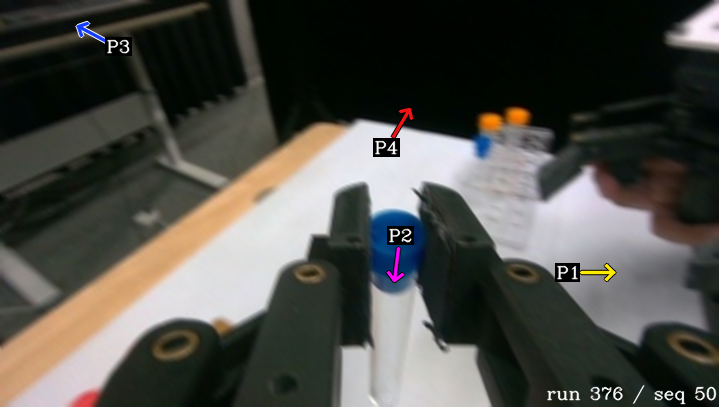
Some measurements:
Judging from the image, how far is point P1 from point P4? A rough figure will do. Looks like 0.94 m.
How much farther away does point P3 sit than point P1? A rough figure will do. Point P3 is 0.54 m farther back.
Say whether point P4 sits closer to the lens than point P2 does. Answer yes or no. No
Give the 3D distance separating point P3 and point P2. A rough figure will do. It's about 1.19 m.
